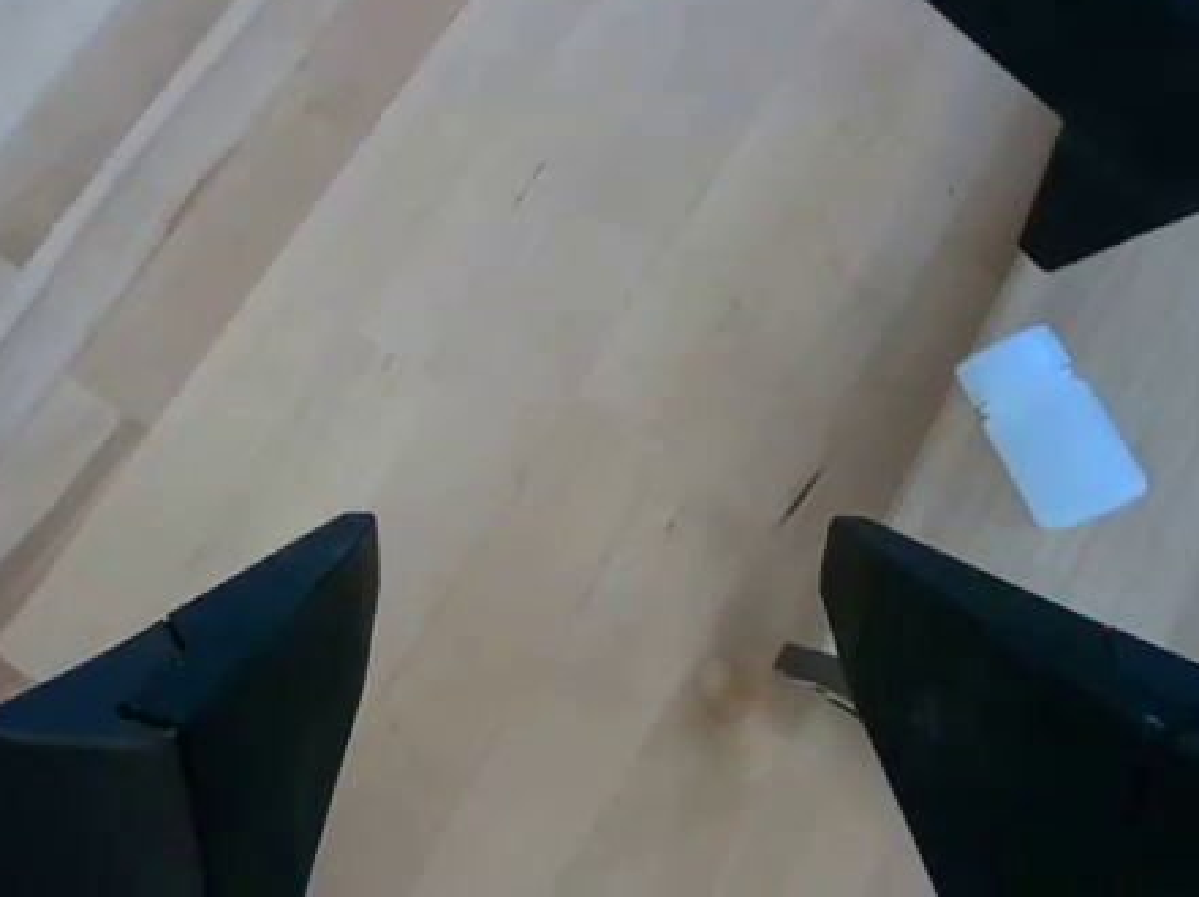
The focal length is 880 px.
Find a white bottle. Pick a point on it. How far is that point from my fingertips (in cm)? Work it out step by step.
Where the fingertips would meet: pixel (600, 569), depth ≈ 11.0 cm
White bottle: pixel (1064, 452), depth ≈ 27.7 cm
Ahead = object depth - fingertip depth = 27.7 - 11.0 = 16.7 cm
Right of the fingertips ≈ 16.3 cm
Down from the fingertips ≈ -0.7 cm
Straight-line distance = √(ahead² + right² + down²) = √(16.7² + 16.3² + (-0.7)²) = 23.3 cm
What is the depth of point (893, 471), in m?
0.348
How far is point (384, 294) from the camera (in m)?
0.374
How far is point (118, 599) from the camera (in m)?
0.351
